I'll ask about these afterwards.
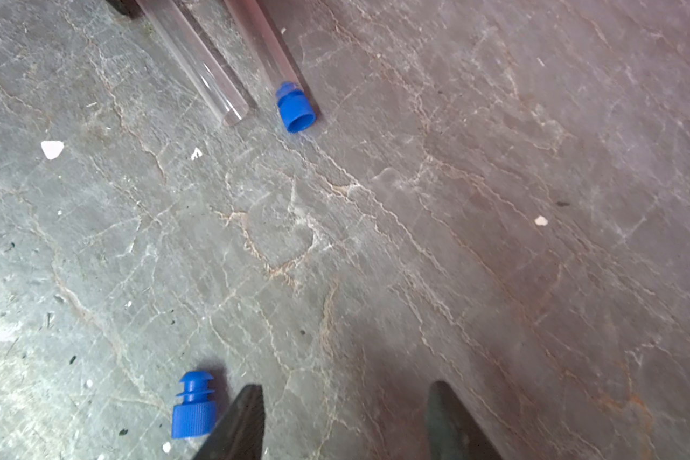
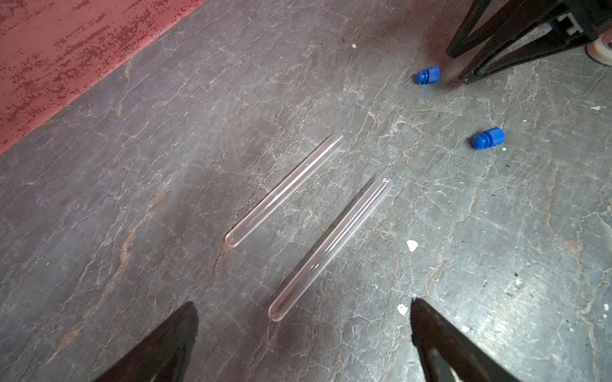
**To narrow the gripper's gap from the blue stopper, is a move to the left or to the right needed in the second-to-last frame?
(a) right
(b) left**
(b)

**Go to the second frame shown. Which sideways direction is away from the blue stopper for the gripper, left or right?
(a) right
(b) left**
(b)

